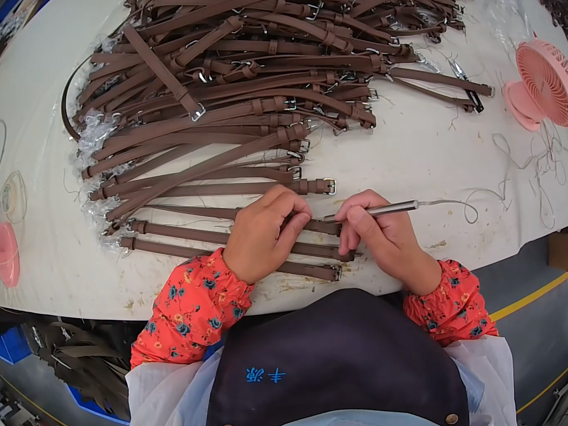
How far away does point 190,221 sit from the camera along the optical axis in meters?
0.343

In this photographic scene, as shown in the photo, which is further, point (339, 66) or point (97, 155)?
point (97, 155)

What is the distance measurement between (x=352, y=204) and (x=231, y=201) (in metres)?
0.165

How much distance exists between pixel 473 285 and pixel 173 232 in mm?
428

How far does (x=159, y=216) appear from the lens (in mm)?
344

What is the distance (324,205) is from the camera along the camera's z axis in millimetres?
328

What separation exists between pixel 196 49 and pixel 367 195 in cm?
25.9

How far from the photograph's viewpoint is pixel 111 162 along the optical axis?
322 mm

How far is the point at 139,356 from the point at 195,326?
110mm

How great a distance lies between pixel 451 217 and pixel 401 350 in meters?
0.214

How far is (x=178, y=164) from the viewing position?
34.0 cm

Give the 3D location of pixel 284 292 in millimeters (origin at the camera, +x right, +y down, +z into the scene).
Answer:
(1, 108, 332)

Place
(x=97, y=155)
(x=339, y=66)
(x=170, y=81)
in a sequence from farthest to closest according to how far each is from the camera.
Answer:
1. (x=97, y=155)
2. (x=339, y=66)
3. (x=170, y=81)

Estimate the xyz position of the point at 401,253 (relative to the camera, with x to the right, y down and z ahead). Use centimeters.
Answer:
(12.4, 4.1, 24.2)

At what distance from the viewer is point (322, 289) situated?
0.329 m

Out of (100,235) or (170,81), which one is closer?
(170,81)

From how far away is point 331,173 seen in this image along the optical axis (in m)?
0.330

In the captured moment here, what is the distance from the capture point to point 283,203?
27.8 centimetres

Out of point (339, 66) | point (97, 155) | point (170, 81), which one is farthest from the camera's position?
point (97, 155)

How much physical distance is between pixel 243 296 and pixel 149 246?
176 mm

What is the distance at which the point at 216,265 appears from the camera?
27.8 cm

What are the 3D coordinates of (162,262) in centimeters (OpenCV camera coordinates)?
(-18.4, 7.4, 34.6)

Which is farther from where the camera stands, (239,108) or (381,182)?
(381,182)
